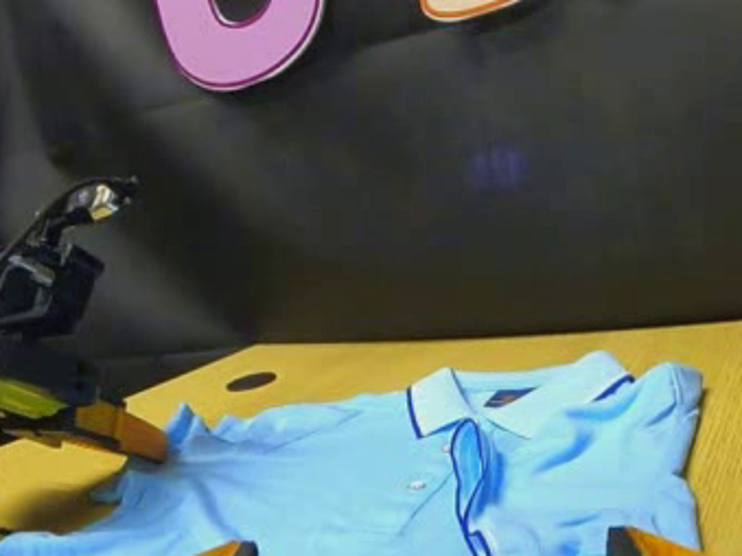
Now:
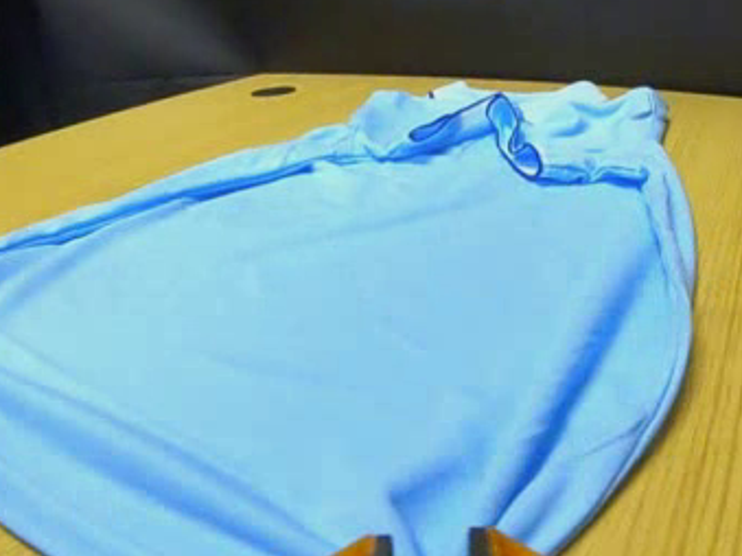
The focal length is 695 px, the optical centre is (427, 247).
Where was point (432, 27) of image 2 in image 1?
[428, 285]
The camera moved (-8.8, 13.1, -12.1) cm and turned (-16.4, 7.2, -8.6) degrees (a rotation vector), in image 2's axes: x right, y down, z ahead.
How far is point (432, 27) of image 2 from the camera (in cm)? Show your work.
Same point in image 1: (428, 285)
Lens distortion: too large to triangulate
Depth ≈ 80.6 cm
